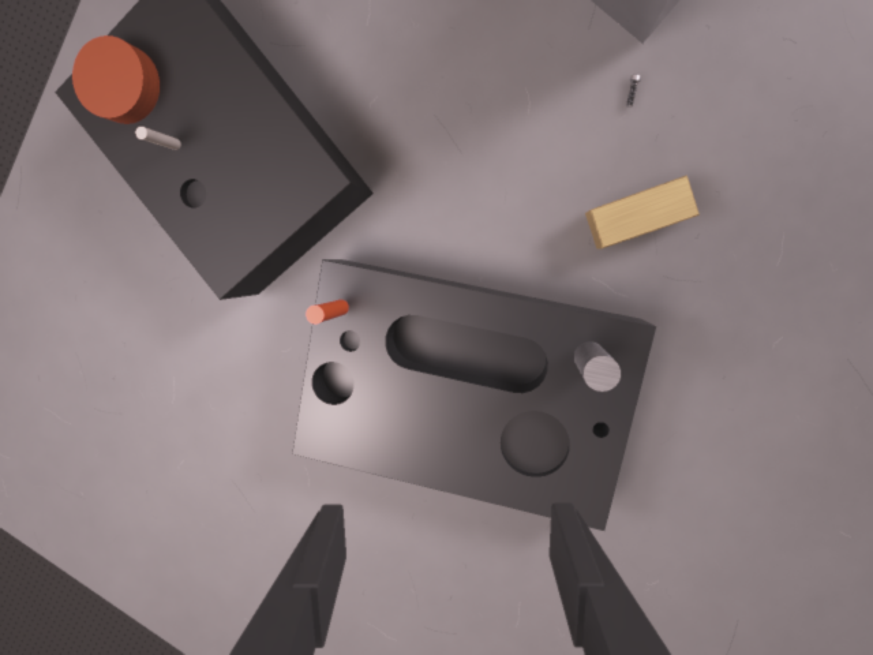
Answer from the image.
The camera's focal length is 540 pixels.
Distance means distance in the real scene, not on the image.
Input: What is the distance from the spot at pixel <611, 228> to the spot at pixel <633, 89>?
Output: 87mm
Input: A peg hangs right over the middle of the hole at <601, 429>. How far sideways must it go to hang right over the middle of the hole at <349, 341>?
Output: 160mm
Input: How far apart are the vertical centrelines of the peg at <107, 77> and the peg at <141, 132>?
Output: 47mm
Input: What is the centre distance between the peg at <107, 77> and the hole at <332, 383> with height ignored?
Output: 218mm
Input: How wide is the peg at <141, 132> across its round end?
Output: 7mm
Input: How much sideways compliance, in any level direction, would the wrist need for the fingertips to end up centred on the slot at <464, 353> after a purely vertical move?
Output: 29mm
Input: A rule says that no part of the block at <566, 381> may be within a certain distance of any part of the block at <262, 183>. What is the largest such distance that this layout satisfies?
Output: 20mm
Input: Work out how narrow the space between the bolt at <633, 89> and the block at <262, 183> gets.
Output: 167mm
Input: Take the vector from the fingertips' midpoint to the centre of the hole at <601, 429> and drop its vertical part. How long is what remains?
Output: 72mm
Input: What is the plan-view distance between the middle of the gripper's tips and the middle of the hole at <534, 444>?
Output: 42mm
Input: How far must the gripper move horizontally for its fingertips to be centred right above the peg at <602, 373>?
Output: 68mm
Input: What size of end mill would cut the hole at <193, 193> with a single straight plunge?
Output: 17mm
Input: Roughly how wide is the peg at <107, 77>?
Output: 45mm
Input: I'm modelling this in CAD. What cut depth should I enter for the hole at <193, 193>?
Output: 7mm
